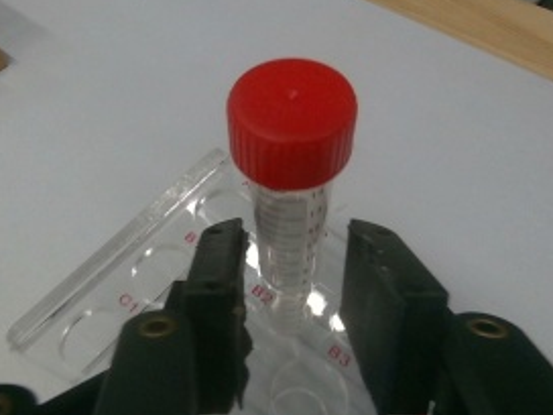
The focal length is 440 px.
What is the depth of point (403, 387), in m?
0.076
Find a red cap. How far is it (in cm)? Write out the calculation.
Position in the image: (291, 100)
Edges: (228, 125), (352, 125)
Size in the image = 352 - 228 = 124 px
Physical size ≈ 1.9 cm
Distance from the camera = focal length * physical size / size in the image = 440 * 1.9 / 124 = 6.7 cm
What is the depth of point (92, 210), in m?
0.212
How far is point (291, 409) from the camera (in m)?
0.163
